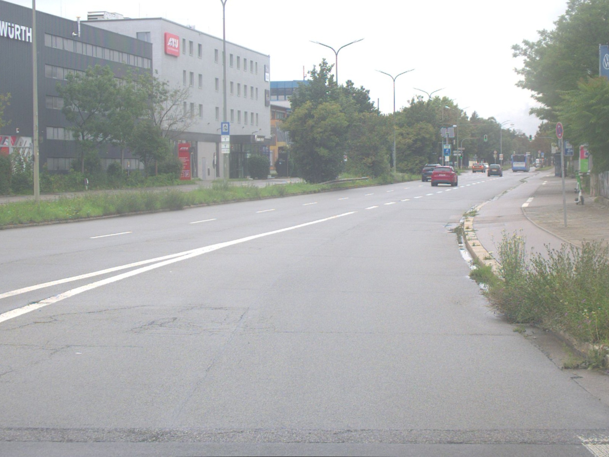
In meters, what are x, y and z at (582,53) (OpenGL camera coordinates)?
(14.98, 9.37, -70.66)

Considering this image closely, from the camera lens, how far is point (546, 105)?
258ft

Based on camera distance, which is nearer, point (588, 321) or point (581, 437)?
point (581, 437)

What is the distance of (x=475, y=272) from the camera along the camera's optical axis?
2164cm

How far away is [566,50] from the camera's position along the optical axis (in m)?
68.1

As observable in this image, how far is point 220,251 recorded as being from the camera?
26004mm

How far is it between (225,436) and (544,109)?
72613 millimetres

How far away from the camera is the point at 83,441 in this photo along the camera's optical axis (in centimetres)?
775

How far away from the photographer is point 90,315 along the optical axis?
48.0ft

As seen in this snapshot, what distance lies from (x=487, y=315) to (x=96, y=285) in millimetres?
5874

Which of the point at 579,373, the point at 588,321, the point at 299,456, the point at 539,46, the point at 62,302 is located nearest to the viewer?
the point at 299,456

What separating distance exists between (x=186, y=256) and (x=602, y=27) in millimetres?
49121

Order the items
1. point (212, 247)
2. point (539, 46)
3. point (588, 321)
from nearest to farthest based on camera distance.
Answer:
point (588, 321) → point (212, 247) → point (539, 46)

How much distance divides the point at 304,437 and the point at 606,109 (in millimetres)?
39888

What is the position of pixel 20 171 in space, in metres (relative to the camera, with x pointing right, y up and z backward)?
(-16.69, 3.31, -76.28)

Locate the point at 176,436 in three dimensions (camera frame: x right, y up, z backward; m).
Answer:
(-0.78, -1.25, -7.86)

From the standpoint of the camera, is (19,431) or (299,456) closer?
(299,456)

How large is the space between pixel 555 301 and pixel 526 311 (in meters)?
1.09

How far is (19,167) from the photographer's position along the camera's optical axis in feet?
250

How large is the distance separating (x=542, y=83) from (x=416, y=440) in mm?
65021

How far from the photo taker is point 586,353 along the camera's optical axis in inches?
449

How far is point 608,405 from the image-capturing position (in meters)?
9.32

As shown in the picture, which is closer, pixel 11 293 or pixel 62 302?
pixel 62 302
